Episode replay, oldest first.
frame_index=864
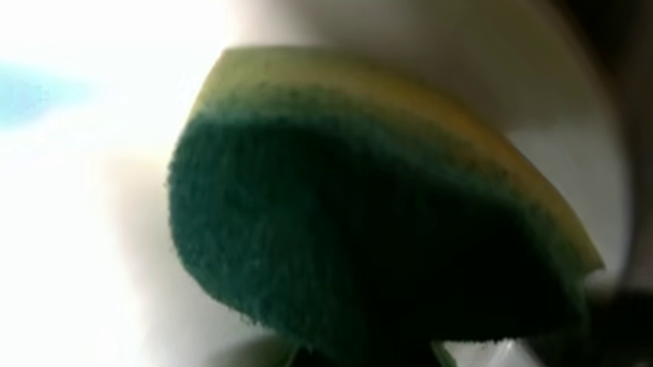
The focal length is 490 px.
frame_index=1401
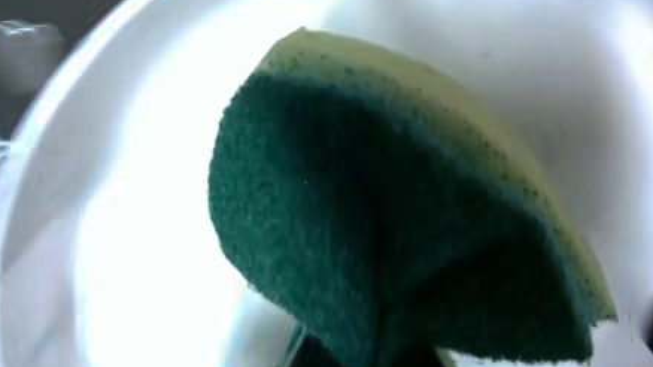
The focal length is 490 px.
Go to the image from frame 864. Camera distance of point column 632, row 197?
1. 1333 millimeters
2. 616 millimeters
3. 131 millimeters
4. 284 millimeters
3

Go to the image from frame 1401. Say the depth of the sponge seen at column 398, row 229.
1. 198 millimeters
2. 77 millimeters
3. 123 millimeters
2

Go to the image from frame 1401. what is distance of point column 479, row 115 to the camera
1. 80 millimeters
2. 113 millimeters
2

